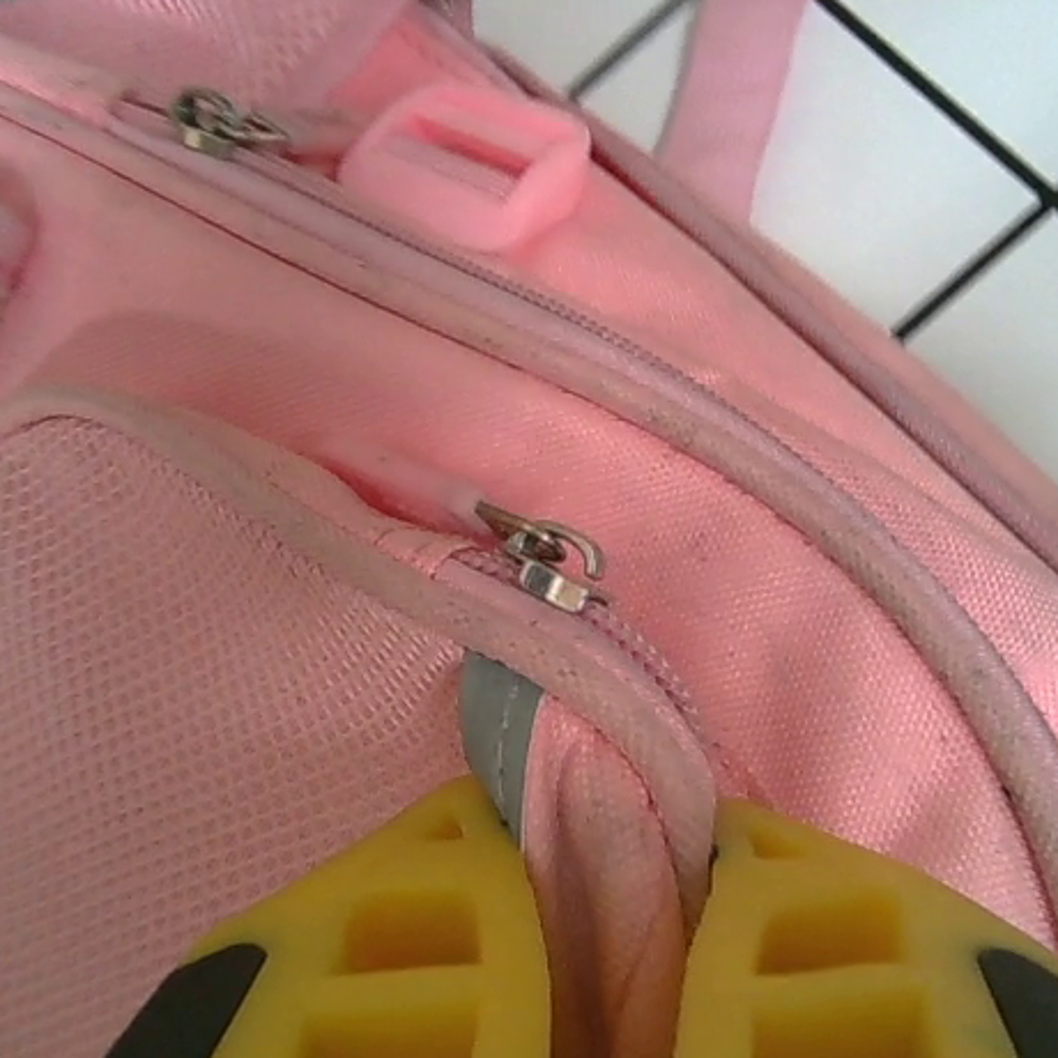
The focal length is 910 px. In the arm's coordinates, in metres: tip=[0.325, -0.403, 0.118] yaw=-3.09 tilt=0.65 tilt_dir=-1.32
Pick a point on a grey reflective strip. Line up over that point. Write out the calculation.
Grey reflective strip: pixel (491, 732)
Spot straight below the gripper: (661, 759)
Gap right in the picture: about -0.007 m
Gap up in the picture: about 0.013 m
Picture right, in the arm's axes = (cos(yaw), sin(yaw)) = (cos(-3.09), sin(-3.09)) = (-0.999, -0.052)
Picture up, in the arm's axes = (-sin(yaw), cos(yaw)) = (0.052, -0.999)
Move = gap right * picture right + gap up * picture up = -0.007 * (-0.999, -0.052) + 0.013 * (0.052, -0.999) = (0.008, -0.013) m
Target = tip + move = (0.325, -0.403) + (0.008, -0.013) = (0.333, -0.416) m
Distance to move = sqrt(0.008^2 + (-0.013)^2) = 0.015 m
Lined up before moving (within 0.02 m)? 0.015 < 0.02, so yes
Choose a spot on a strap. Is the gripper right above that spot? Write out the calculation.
Strap: pixel (732, 65)
Spot straight below the gripper: (661, 759)
Gap right in the picture: about 0.020 m
Gap up in the picture: about 0.166 m
Picture right, in the arm's axes = (cos(yaw), sin(yaw)) = (cos(-3.09), sin(-3.09)) = (-0.999, -0.052)
Picture up, in the arm's axes = (-sin(yaw), cos(yaw)) = (0.052, -0.999)
Move = gap right * picture right + gap up * picture up = 0.020 * (-0.999, -0.052) + 0.166 * (0.052, -0.999) = (-0.011, -0.167) m
Target = tip + move = (0.325, -0.403) + (-0.011, -0.167) = (0.314, -0.570) m
Distance to move = sqrt((-0.011)^2 + (-0.167)^2) = 0.167 m
Lined up (within 0.02 m)? 0.167 >= 0.02, so no
